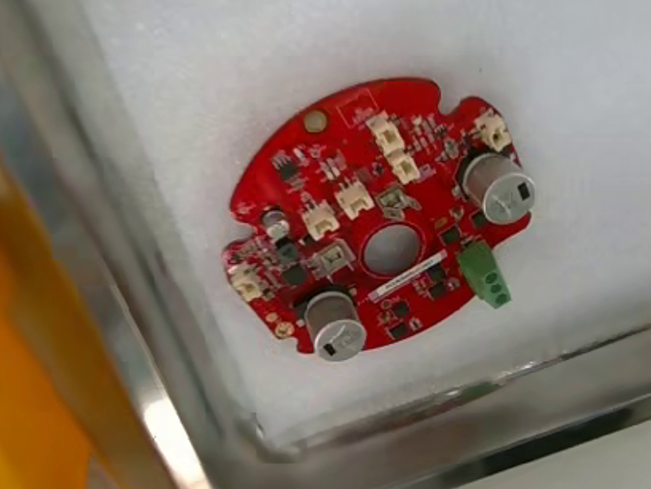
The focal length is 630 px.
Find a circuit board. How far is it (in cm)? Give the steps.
Location: (320, 201)
Opposite edges: (226, 270), (517, 161)
Apparent size = sqrt((517 - 226)^2 + (270 - 161)^2) = 311 px
Physical size ≈ 8.8 cm
Distance = focal length * physical size / apparent size = 630 * 8.8 / 311 = 17.8 cm
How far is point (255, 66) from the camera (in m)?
0.17
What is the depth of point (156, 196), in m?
0.18
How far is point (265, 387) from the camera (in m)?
0.21
